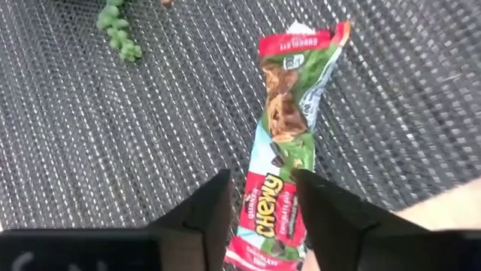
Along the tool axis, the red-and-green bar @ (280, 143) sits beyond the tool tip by 0.014 meters.
